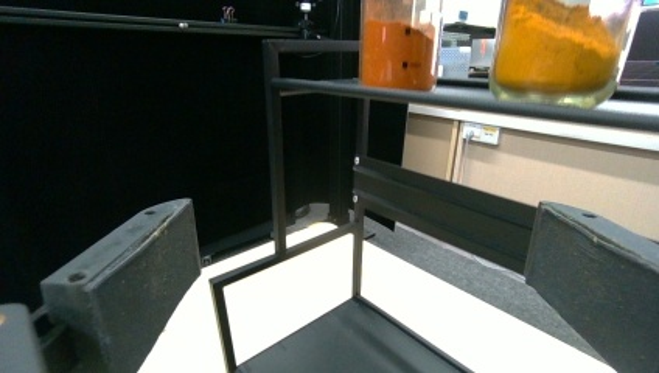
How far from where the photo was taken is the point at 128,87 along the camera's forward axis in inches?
45.88

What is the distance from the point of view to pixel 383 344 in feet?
1.366

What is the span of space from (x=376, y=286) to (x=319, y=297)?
0.325ft

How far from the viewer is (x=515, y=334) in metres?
0.449

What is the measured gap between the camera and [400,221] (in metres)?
0.378

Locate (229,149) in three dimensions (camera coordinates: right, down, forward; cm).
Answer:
(-43.4, -16.0, 147.5)

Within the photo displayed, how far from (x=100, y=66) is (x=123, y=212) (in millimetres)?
522

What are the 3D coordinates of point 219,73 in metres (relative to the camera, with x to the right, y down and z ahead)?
(-0.438, -0.455, 1.357)

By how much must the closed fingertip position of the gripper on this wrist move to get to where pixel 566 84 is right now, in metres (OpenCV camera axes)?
(0.101, -0.054, 0.042)

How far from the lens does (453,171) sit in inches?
68.38

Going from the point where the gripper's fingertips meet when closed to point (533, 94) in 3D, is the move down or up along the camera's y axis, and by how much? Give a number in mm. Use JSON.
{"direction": "up", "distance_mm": 51}

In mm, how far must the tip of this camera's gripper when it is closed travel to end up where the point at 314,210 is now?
1907

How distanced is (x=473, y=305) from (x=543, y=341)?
9.5 centimetres

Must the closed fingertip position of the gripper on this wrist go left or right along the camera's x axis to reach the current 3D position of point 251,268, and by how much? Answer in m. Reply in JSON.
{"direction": "left", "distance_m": 0.088}

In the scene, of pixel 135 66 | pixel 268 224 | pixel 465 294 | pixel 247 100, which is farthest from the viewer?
pixel 268 224

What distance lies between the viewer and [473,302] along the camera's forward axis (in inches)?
20.09

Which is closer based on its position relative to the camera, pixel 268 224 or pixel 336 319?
pixel 336 319

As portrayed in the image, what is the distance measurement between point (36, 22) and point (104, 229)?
0.690 metres

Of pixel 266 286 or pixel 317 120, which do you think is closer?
pixel 266 286

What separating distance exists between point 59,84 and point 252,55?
0.683 metres

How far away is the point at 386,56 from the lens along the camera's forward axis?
0.756 feet

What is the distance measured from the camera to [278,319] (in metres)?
0.466

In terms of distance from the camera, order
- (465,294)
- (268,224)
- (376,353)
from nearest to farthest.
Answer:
(376,353), (465,294), (268,224)

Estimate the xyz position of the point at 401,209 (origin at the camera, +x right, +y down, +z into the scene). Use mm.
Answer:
(80, 24, 370)

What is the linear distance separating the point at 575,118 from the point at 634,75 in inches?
75.31

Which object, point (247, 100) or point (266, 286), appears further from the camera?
point (247, 100)

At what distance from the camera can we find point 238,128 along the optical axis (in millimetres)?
1474
